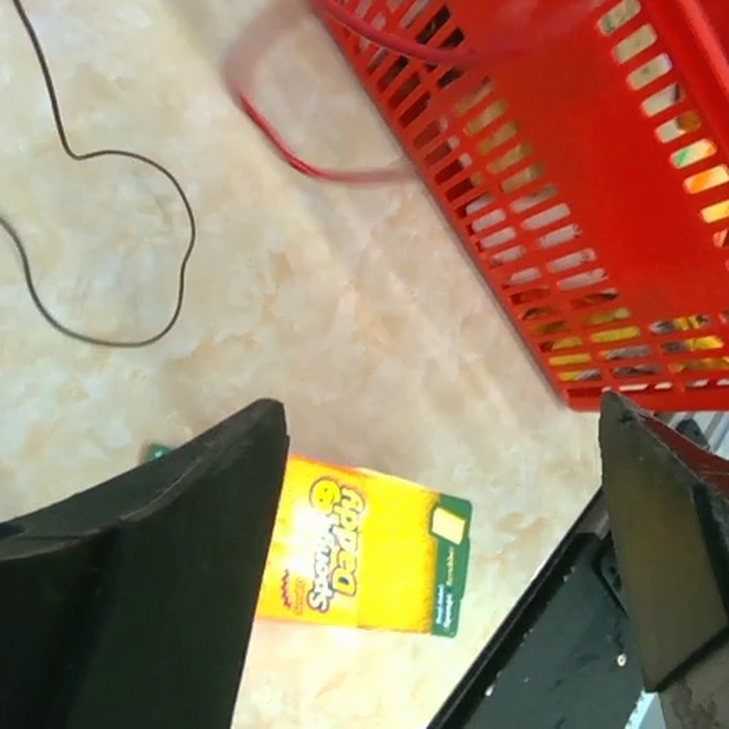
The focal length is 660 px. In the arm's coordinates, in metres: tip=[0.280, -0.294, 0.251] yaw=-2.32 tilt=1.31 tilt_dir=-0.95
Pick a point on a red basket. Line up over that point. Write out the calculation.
Red basket: pixel (696, 243)
Where the gripper would land: (162, 502)
Offset right in the image ≈ 0.217 m
Offset up in the image ≈ 0.138 m
Image right, in the arm's axes = (cos(yaw), sin(yaw)) = (cos(-2.32), sin(-2.32)) = (-0.681, -0.732)
Image up, in the arm's axes = (-sin(yaw), cos(yaw)) = (0.732, -0.681)
Move = offset right · image right + offset up · image up = 0.217 · (-0.681, -0.732) + 0.138 · (0.732, -0.681) = (-0.047, -0.253) m
Goal = tip + move = (0.280, -0.294) + (-0.047, -0.253) = (0.233, -0.547) m
Distance to move = √((-0.047)² + (-0.253)²) = 0.257 m
Lined up to begin with (within 0.02 m)? 0.257 ≥ 0.02, so no
